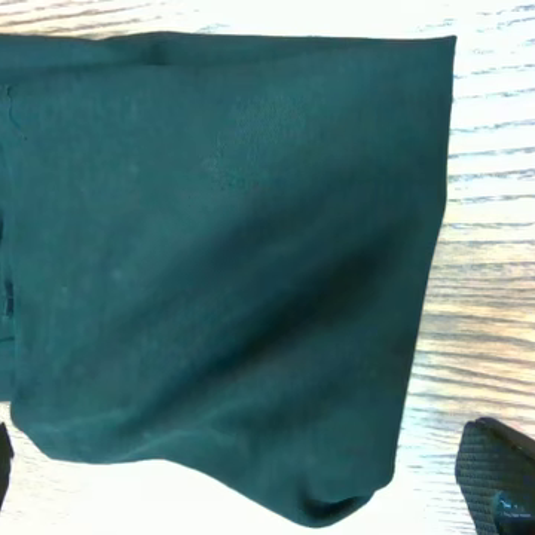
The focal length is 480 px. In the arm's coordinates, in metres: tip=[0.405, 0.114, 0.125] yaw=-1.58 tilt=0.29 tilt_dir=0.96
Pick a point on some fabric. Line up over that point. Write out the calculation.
Fabric: at (113, 222)
Where the gripper would land: (301, 273)
Gap right in the image ~ -0.087 m
Gap up in the image ~ 0.019 m
Image right, in the arm's axes = (cos(yaw), sin(yaw)) = (cos(-1.58), sin(-1.58)) = (-0.009, -1.000)
Image up, in the arm's axes = (-sin(yaw), cos(yaw)) = (1.000, -0.009)
Move = gap right * image right + gap up * image up = -0.087 * (-0.009, -1.000) + 0.019 * (1.000, -0.009) = (0.020, 0.087) m
New position = tip + move = (0.405, 0.114) + (0.020, 0.087) = (0.425, 0.201) m
Length of the move = sqrt(0.020**2 + 0.087**2) = 0.089 m
Lined up before moving (within 0.02 m)? 0.089 >= 0.02, so no
